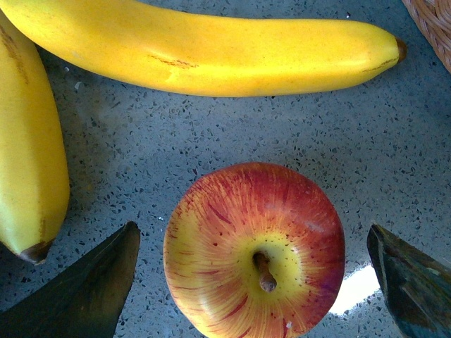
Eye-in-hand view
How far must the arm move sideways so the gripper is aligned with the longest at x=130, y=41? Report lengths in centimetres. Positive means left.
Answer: +5.1
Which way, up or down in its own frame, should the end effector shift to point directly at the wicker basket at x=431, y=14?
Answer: up
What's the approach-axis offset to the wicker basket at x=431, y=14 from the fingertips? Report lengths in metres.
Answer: 0.135
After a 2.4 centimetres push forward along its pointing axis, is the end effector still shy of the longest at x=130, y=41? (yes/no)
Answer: yes
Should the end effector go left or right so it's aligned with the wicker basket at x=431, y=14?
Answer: right
